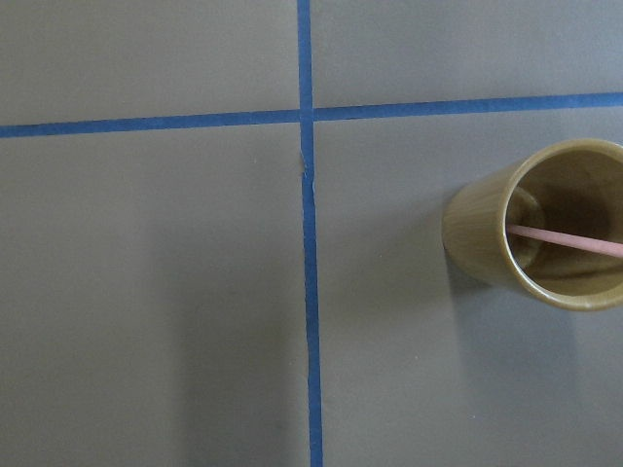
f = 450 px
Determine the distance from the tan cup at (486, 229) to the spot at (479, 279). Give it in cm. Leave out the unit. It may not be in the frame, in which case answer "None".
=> 11.8
